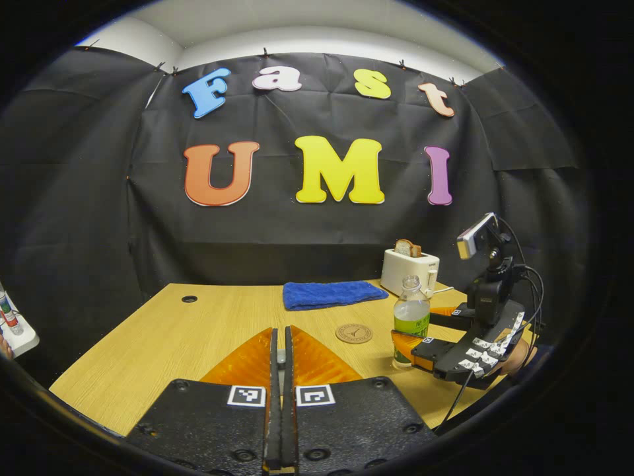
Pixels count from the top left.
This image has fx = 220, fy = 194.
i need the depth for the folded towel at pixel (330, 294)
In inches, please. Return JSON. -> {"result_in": 23.9}
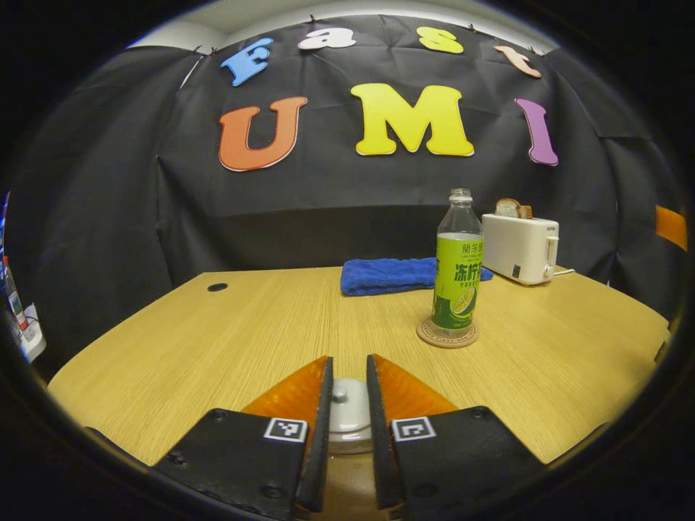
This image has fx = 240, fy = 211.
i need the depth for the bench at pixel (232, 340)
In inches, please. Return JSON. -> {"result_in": 10.9}
